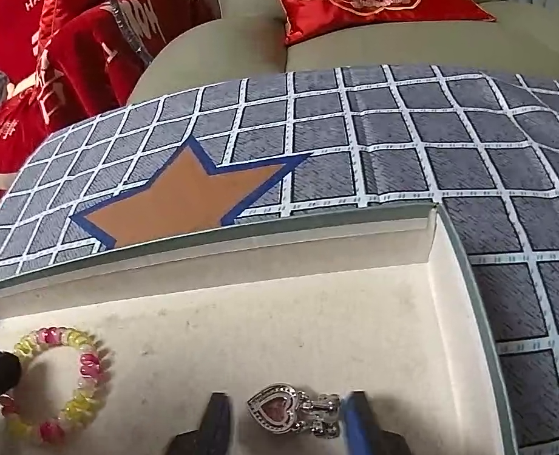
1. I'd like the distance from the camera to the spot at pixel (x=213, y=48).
Approximately 586 mm
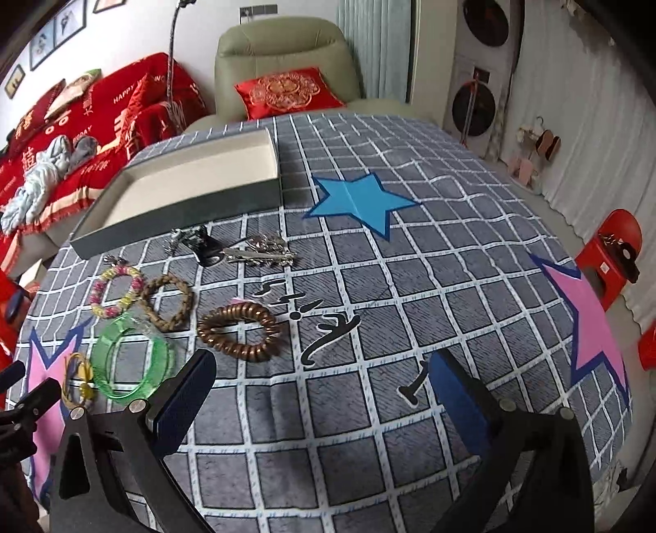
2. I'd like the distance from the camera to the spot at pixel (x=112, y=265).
Approximately 208 mm
